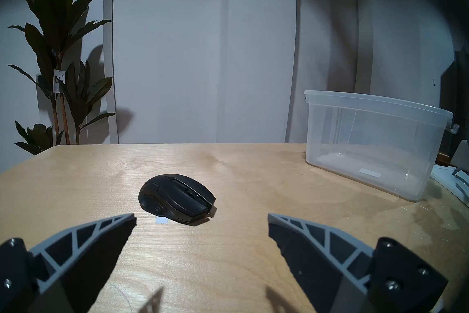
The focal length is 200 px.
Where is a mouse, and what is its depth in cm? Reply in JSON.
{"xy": [177, 199], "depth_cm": 23.5}
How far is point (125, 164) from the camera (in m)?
0.419
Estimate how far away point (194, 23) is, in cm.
132.8
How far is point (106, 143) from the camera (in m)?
1.340
